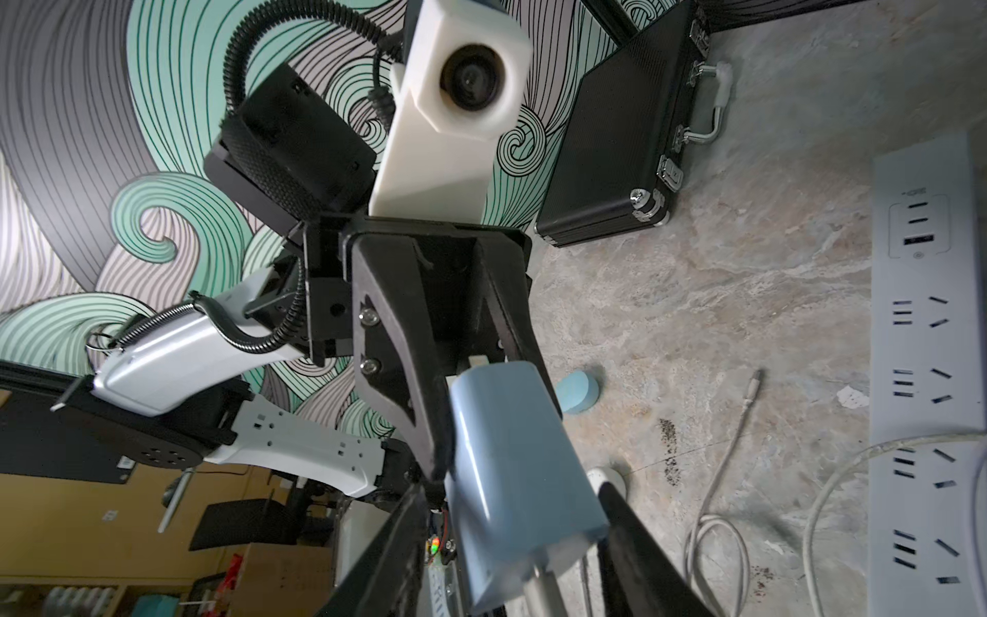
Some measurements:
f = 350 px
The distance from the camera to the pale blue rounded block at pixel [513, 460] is 8 centimeters.
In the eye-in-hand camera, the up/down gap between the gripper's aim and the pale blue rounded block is 2 centimeters up.
